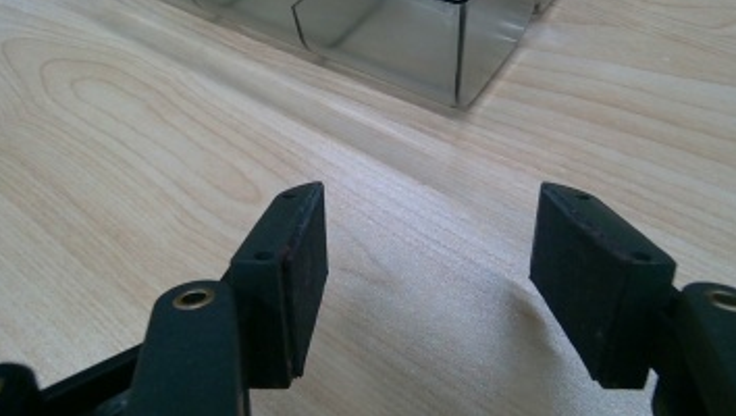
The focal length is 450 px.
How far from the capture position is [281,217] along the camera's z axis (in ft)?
0.272

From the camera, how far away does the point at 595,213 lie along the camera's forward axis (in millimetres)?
80

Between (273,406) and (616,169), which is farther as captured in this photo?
(616,169)

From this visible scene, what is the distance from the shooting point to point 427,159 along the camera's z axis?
0.140 m

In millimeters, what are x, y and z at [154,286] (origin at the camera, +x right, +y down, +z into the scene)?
(-57, 21, 125)

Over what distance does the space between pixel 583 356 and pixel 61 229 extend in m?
0.145

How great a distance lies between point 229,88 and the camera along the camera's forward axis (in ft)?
0.553

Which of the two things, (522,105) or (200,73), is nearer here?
(522,105)

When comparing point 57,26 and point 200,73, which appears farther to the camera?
point 57,26

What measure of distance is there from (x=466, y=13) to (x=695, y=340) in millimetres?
86

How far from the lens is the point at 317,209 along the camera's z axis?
91 mm

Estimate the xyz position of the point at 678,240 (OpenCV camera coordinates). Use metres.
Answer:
(0.083, 0.009, 0.115)

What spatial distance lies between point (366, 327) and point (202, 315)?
55 millimetres

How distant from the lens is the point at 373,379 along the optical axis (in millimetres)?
105

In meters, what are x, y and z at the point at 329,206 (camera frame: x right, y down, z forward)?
(-0.011, 0.000, 0.134)

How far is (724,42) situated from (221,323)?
191 mm

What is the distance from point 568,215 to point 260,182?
93mm

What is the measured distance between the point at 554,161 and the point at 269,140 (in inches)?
3.58

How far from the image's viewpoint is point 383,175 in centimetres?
13.8

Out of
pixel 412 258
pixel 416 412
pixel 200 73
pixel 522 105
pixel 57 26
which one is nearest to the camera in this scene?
pixel 416 412

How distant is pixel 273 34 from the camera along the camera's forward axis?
18.2cm

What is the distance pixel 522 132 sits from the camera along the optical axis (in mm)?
141

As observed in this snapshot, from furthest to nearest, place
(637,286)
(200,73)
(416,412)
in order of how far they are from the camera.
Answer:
(200,73)
(416,412)
(637,286)
